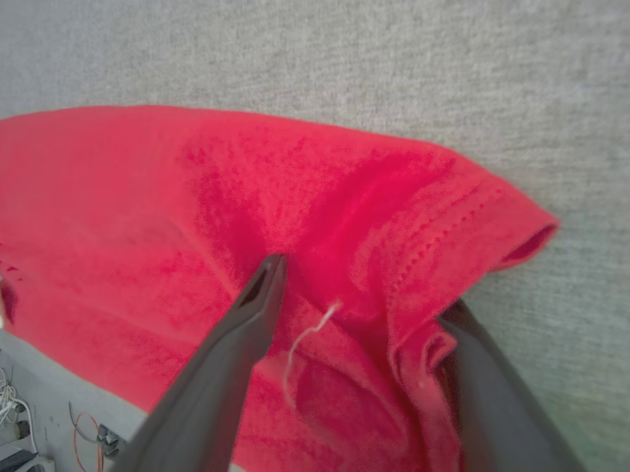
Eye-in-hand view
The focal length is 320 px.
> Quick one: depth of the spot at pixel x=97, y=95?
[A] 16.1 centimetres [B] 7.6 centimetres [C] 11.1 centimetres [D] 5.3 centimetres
A
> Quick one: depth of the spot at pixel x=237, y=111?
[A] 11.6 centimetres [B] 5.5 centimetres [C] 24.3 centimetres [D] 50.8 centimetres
A
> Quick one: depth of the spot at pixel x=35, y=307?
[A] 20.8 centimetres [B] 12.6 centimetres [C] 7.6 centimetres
A
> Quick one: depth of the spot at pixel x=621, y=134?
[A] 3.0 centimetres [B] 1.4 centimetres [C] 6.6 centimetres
C
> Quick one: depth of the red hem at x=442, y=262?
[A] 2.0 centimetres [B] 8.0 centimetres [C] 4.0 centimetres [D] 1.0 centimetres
B
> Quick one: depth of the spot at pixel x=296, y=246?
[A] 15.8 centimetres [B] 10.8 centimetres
B
